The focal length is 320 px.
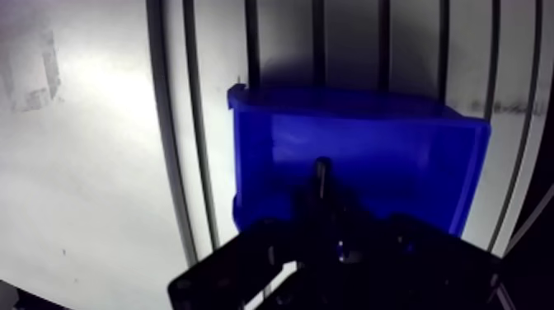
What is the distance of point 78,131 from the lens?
26.6cm

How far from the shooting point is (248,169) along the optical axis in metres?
0.239

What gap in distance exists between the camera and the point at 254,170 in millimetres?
245

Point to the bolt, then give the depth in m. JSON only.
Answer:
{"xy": [323, 175], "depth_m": 0.174}

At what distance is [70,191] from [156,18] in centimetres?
20.9

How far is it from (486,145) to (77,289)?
1.667 feet

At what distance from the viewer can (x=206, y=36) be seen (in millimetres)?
230

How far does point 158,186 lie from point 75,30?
0.540 feet

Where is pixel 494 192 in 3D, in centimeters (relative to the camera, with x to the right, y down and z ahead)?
(22.1, 3.3, 24.6)

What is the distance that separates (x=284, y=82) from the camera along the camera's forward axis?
0.777 ft

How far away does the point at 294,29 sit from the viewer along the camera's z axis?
0.722ft

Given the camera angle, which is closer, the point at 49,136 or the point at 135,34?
the point at 135,34

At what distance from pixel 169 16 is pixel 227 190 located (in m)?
0.158

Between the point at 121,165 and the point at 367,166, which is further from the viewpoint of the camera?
the point at 121,165

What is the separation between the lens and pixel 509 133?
221mm

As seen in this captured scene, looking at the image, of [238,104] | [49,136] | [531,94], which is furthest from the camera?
[49,136]

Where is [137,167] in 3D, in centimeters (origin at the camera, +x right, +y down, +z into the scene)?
(-11.7, 0.9, 27.3)

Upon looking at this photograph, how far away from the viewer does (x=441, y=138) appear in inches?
8.57
